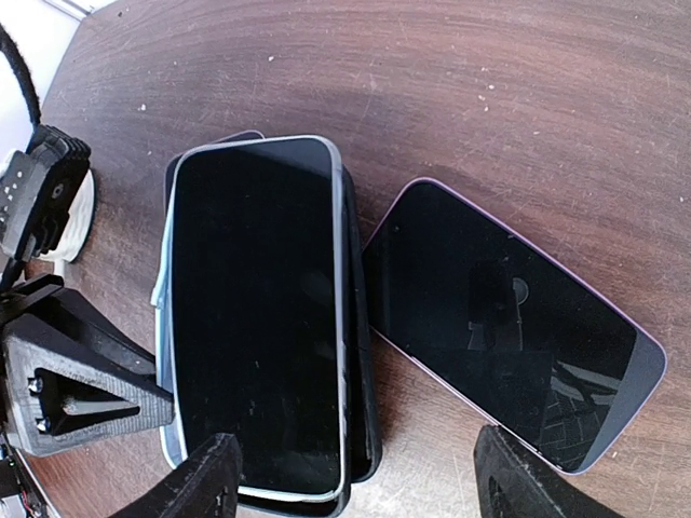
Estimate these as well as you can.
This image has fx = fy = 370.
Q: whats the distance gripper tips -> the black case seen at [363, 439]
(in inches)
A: 2.1 in
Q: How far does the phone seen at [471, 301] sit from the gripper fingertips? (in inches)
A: 3.2 in
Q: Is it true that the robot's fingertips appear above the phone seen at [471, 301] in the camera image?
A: no
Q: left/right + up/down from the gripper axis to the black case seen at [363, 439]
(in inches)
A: right: 0.1 in; down: 1.6 in
